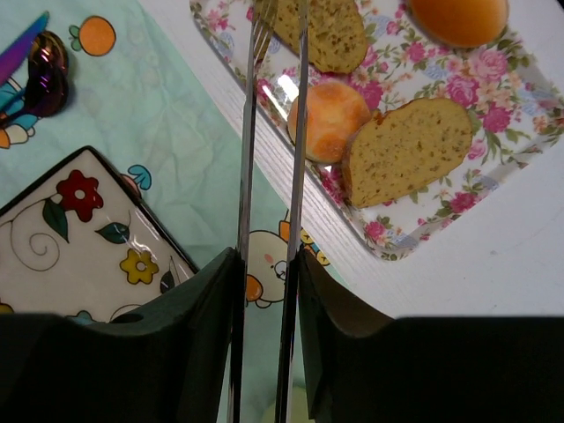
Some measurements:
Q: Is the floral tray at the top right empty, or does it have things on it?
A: It has several food-like items on it.
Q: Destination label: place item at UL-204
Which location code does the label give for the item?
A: UL-204
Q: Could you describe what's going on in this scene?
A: A dark gripper holding long metal tongs reaches over a pink floral tray with bread-like slices and round orange items on it. To the left, a pale dish decorated with red and yellow flowers rests on a light green cloth with cartoon prints. Some shiny, colourful objects sit near the upper left edge.
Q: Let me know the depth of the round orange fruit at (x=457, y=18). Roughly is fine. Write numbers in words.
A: Twenty-seven centimetres.
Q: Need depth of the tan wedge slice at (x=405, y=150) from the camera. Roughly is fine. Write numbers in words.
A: Twenty-seven centimetres.
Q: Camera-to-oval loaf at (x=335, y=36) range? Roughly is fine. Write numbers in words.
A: Twenty-eight centimetres.
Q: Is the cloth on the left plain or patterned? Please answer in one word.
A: Patterned
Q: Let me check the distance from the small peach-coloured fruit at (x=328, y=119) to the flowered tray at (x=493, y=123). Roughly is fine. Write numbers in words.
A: Sixteen centimetres.
